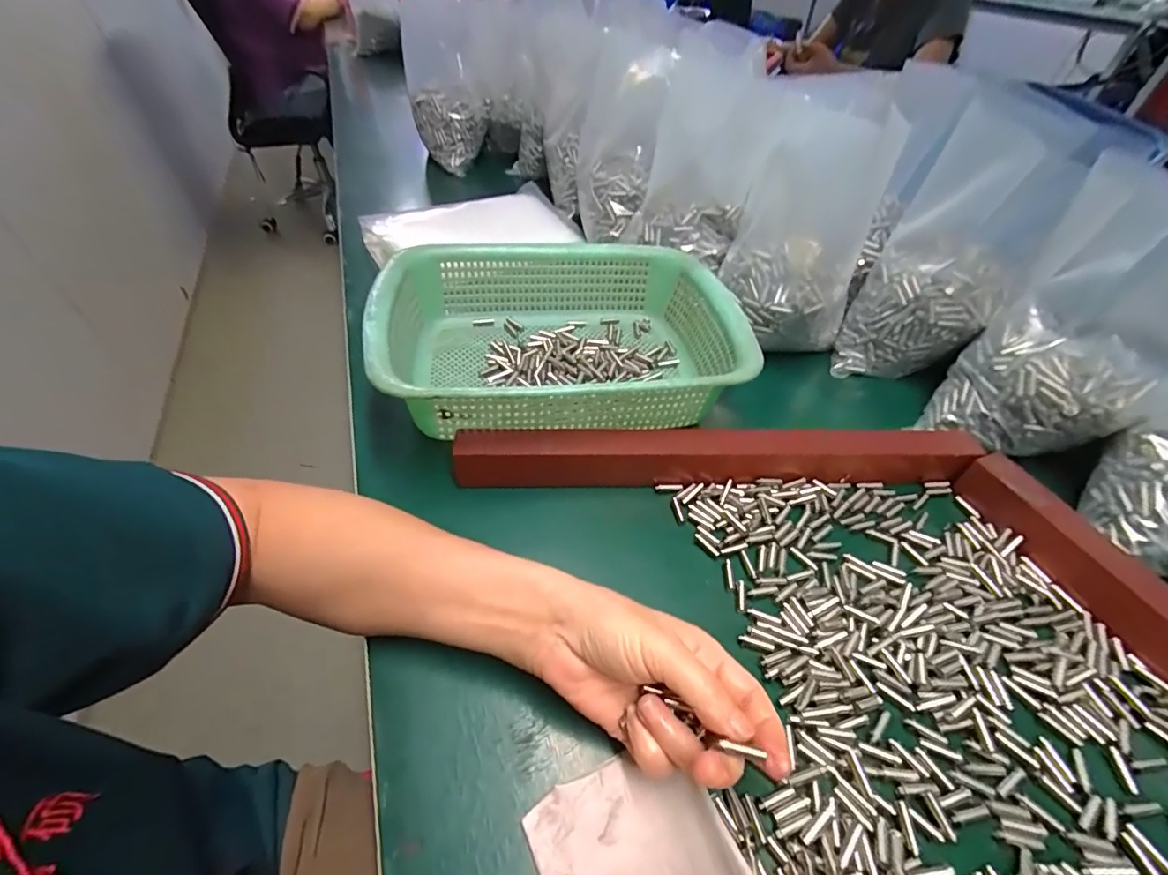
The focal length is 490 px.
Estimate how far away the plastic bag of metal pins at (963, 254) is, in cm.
45.9
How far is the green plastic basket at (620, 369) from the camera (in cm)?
44.1
